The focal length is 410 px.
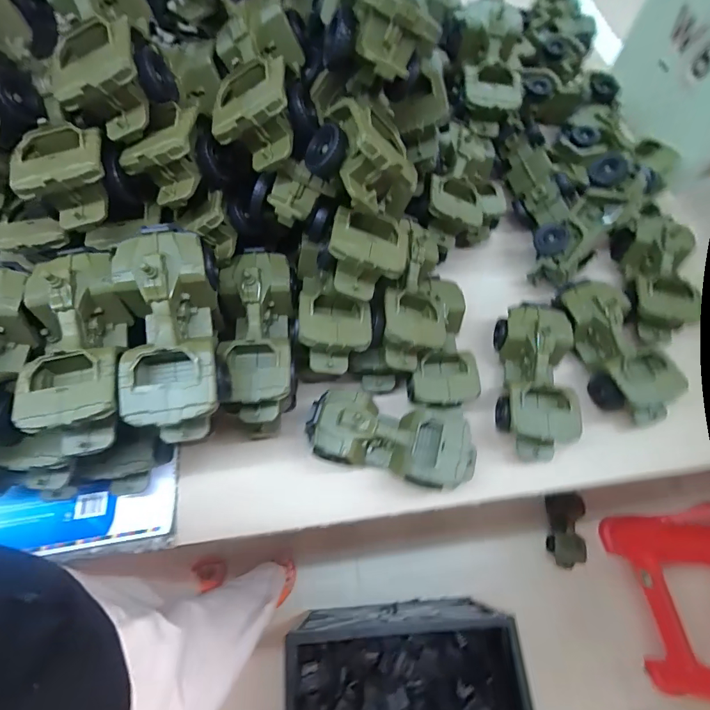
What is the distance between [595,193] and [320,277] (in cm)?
39.2

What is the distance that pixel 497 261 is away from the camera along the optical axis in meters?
0.63

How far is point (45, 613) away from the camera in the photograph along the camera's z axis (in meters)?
0.29

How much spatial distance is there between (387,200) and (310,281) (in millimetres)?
130

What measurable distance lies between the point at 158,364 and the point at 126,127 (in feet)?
0.69

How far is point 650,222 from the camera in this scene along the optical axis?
1.919 ft

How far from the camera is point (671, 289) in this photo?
53.3 centimetres

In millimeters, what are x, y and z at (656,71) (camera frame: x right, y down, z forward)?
(496, -465, 672)

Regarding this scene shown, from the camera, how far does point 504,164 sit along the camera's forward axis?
0.67m

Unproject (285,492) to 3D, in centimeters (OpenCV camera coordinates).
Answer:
(-8.5, 16.8, 49.8)

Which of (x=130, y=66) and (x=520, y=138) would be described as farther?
(x=520, y=138)

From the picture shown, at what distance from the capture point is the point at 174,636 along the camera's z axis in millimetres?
396

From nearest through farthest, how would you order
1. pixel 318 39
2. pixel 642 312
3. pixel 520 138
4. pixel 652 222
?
pixel 318 39
pixel 642 312
pixel 652 222
pixel 520 138

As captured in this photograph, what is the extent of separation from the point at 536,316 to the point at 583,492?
33.52 inches

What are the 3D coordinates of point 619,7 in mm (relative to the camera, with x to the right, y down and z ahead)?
(705, -924, 1089)

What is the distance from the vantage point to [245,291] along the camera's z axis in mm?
436

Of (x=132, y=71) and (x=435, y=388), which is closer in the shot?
(x=132, y=71)

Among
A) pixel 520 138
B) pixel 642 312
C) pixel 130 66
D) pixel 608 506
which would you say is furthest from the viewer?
pixel 608 506

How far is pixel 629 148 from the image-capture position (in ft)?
2.12

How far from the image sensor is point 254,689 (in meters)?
0.96

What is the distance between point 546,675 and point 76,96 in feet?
4.58

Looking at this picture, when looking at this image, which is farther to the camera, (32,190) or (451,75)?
(451,75)

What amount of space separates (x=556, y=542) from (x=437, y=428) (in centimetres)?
83.3
